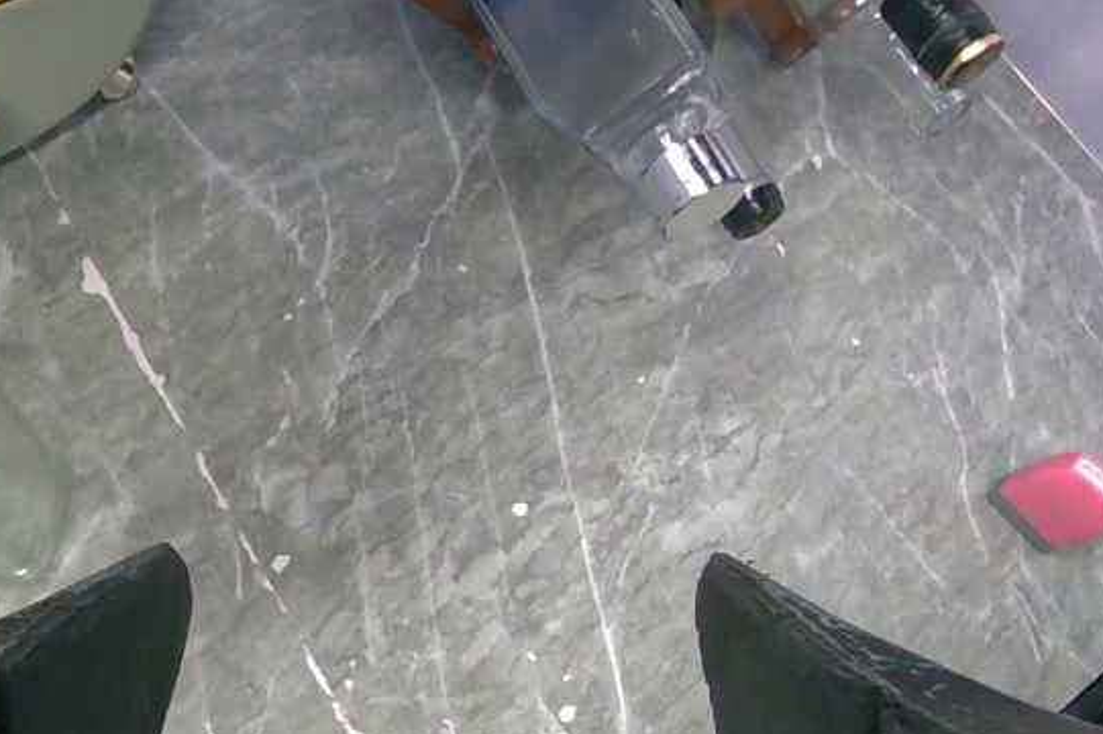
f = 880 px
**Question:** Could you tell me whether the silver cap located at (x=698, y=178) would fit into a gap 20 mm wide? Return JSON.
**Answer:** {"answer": false}

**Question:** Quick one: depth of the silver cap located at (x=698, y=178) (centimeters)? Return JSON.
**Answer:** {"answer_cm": 31}

